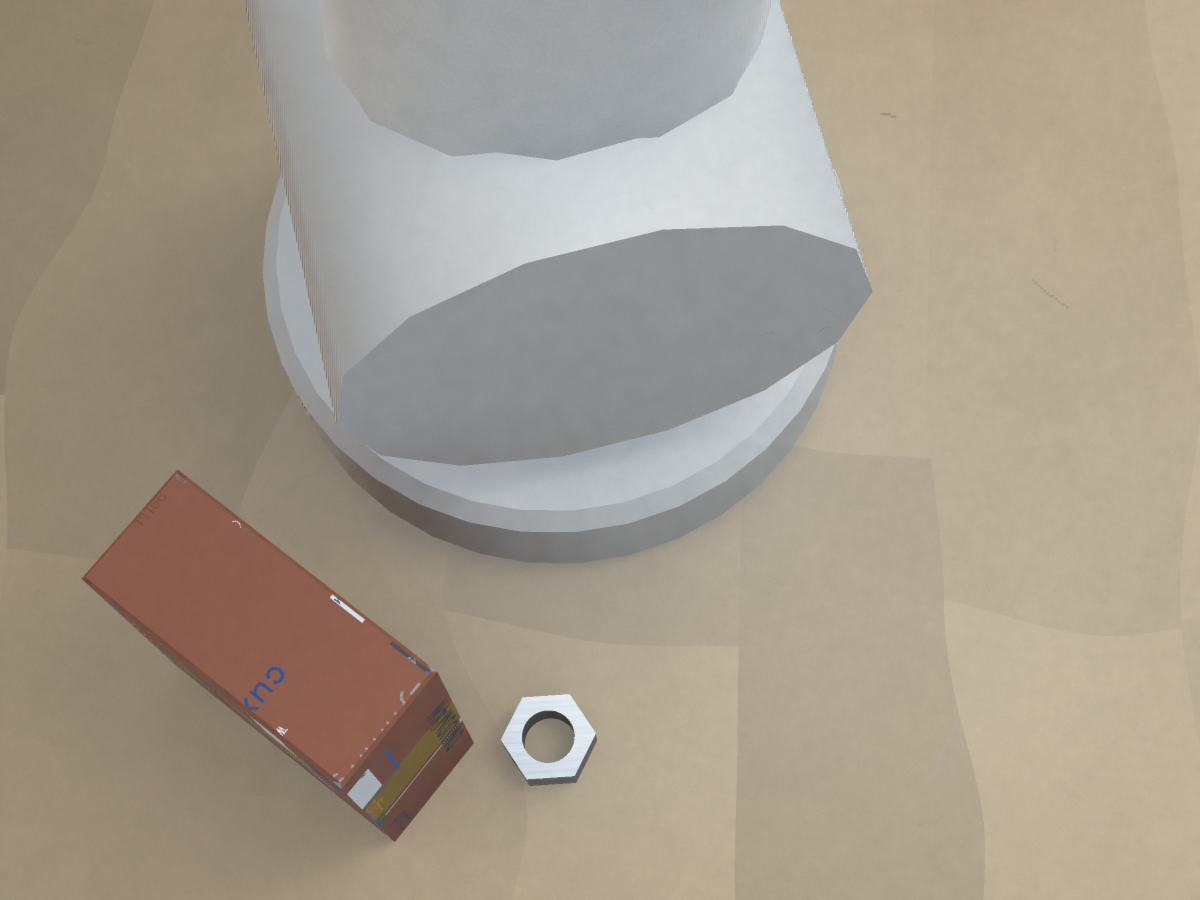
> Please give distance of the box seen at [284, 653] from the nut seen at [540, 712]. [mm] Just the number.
87
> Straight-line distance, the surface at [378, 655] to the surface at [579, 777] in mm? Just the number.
91
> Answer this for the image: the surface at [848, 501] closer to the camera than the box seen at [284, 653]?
Nope
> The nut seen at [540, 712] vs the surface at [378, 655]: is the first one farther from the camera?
Yep
